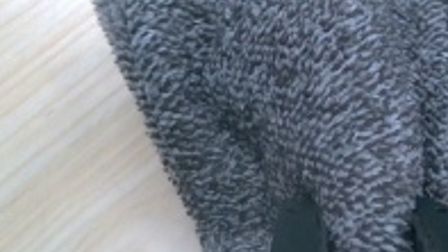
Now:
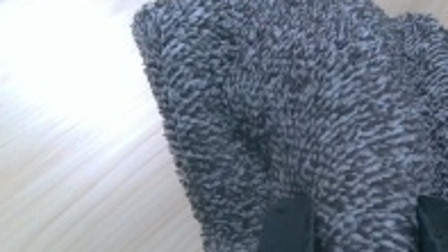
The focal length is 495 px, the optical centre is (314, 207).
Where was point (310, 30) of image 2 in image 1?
moved
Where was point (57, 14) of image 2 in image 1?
out of view
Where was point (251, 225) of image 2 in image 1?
moved
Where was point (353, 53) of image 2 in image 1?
moved
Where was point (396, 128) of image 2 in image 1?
moved
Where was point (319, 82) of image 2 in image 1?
moved
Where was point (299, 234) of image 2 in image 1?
on the gripper
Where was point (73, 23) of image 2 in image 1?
out of view
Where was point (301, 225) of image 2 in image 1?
on the gripper
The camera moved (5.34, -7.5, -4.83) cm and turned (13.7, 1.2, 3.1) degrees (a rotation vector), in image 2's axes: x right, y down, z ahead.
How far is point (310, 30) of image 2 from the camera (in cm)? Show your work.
Same point in image 1: it moved, so can't triangulate
Depth ≈ 10.7 cm
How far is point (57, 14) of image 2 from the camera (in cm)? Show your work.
Same point in image 1: out of view, so can't triangulate
Depth ≈ 35.8 cm
